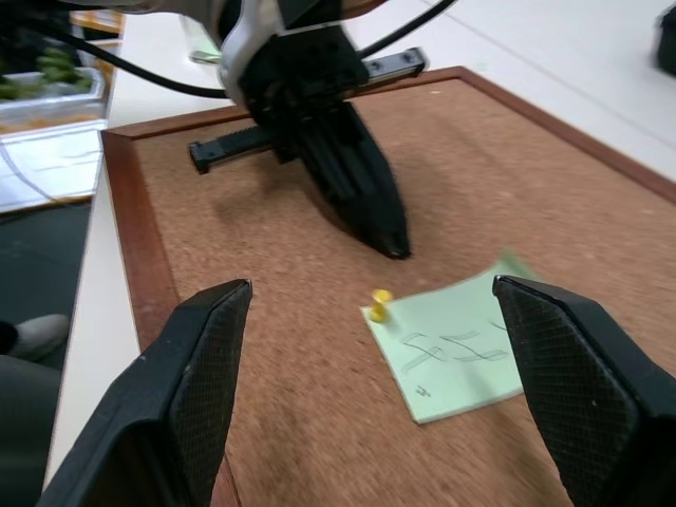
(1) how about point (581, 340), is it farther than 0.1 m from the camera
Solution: nope
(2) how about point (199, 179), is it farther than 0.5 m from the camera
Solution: nope
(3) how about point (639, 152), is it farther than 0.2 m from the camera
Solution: yep
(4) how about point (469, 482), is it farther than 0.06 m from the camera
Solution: yep
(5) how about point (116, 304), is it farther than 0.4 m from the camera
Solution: nope
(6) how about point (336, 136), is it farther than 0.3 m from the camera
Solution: nope
